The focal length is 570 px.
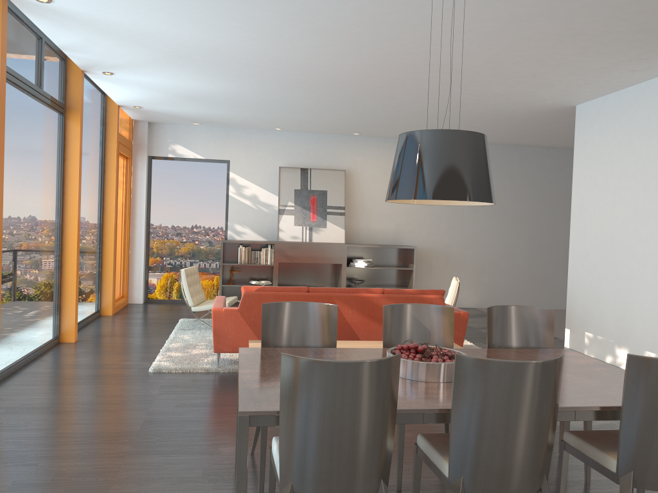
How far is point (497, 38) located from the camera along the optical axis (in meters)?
4.94

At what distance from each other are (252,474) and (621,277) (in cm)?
495

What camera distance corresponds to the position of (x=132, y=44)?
551cm

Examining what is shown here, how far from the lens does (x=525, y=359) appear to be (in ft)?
11.1

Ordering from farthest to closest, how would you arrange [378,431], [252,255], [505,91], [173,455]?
[252,255], [505,91], [173,455], [378,431]

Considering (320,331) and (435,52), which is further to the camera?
(435,52)

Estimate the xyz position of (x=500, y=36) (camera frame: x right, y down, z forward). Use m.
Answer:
(1.48, -1.76, 4.91)

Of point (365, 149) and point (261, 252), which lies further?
point (365, 149)

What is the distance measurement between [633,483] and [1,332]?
4927mm

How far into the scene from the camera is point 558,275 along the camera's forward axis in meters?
11.2

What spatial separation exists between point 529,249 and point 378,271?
3080 millimetres

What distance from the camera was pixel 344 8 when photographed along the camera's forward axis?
439cm

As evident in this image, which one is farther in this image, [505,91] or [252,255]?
[252,255]

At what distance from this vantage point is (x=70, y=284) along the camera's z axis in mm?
6583

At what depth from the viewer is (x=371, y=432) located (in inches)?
85.5

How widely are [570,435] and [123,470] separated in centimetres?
246

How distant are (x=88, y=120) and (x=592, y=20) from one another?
614cm

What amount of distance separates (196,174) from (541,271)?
22.4 ft

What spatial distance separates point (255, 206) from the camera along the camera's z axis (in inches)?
403

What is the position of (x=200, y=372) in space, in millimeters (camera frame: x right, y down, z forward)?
(-1244, 1267, 5502)

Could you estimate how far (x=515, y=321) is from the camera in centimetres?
387

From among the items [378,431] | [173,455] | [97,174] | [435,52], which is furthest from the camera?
[97,174]

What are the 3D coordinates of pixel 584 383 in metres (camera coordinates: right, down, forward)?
(1.29, 0.72, 2.88)
